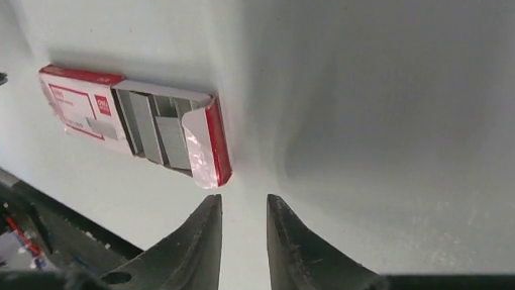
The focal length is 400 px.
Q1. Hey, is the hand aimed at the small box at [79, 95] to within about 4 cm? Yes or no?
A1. no

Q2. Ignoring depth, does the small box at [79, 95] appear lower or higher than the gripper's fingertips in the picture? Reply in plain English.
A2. In the picture, the small box at [79, 95] appears higher than the gripper's fingertips.

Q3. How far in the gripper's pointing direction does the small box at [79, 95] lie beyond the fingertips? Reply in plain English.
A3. Along the gripper's pointing direction, the small box at [79, 95] lies ahead of the fingertips by 69 mm.

